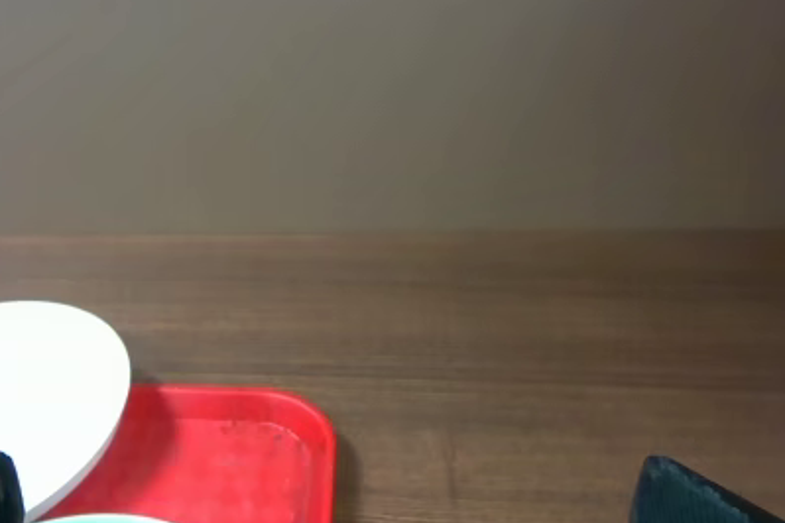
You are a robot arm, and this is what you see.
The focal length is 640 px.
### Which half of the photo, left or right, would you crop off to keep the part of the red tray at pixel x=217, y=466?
right

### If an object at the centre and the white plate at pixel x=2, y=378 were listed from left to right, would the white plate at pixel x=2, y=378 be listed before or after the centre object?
before

